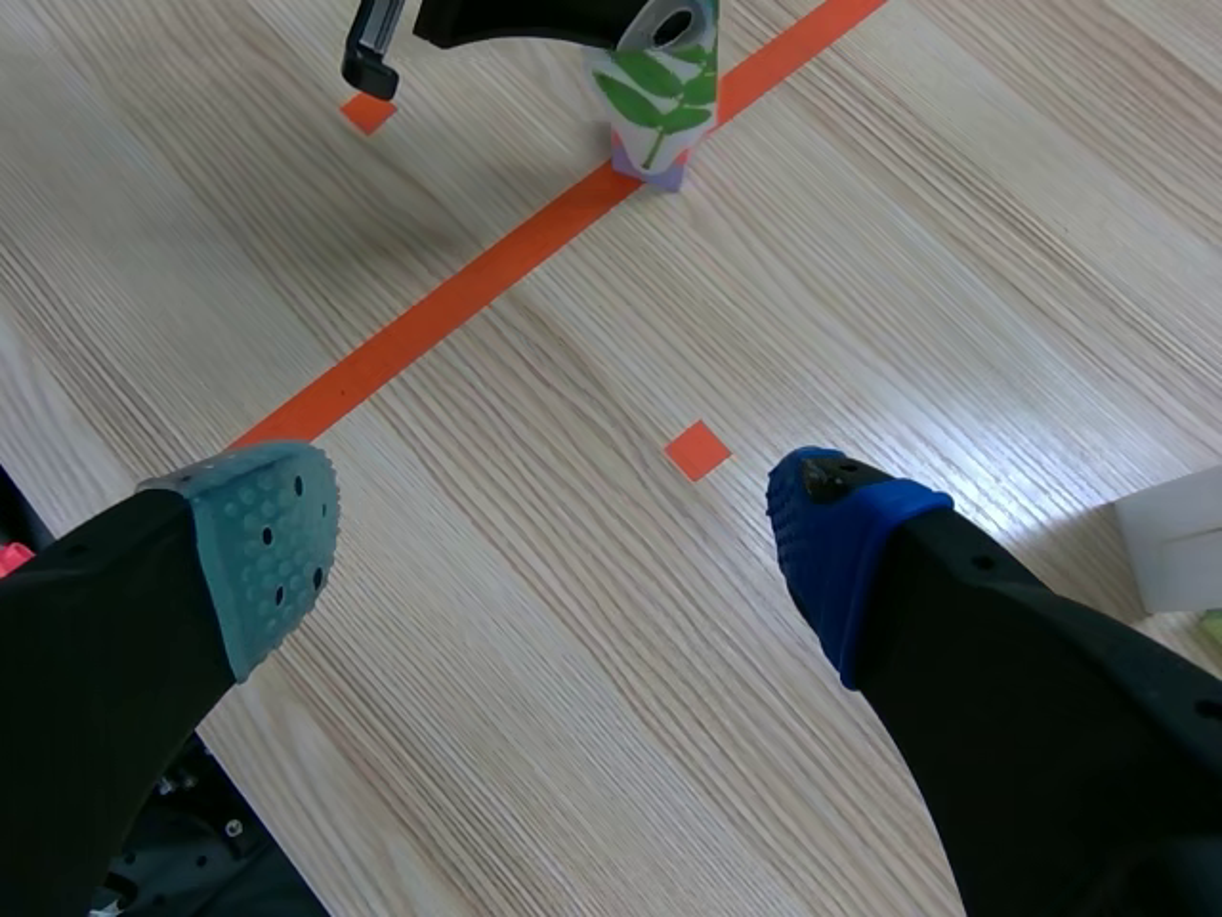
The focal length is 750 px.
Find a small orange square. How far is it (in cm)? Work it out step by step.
Location: (697, 453)
Opposite edges: (677, 467), (716, 435)
Span in pixels = √((716 − 677)² + (467 − 435)²) = 50 px
Actual span ≈ 2.1 cm
Depth = focal length × actual span ÷ span in pixels = 750 × 2.1 ÷ 50 = 31.5 cm
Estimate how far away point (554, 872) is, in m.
0.26
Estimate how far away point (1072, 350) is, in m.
0.32
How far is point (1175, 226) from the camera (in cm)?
34.2
